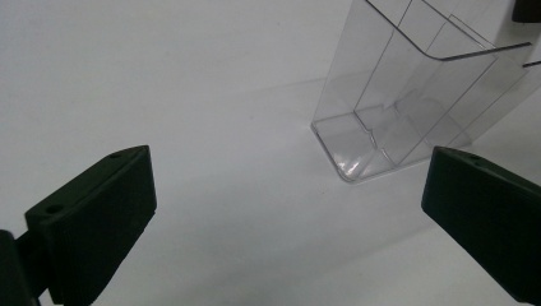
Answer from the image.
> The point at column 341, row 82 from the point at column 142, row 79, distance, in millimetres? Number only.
161
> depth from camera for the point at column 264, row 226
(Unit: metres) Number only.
0.169
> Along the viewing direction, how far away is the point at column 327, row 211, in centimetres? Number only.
18.0
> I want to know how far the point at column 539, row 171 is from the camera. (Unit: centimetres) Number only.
21.9
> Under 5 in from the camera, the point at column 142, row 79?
No
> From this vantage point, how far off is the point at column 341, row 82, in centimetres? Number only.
17.0
